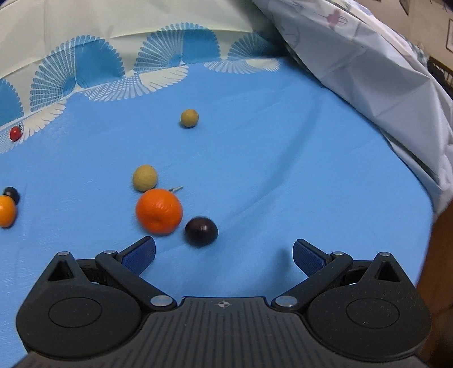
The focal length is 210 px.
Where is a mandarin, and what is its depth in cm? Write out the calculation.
Pixel: (158, 209)
Endpoints: (140, 197), (178, 225)
Size in pixels = √((178 − 140)² + (225 − 197)²) = 47 px
Actual size ≈ 3.8 cm
Distance = focal length × actual size ÷ size in pixels = 210 × 3.8 ÷ 47 = 17.0 cm
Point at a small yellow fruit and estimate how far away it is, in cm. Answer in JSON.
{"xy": [145, 175], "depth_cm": 19.7}
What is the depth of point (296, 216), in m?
0.187
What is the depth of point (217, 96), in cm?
37.2
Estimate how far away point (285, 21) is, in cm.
47.3
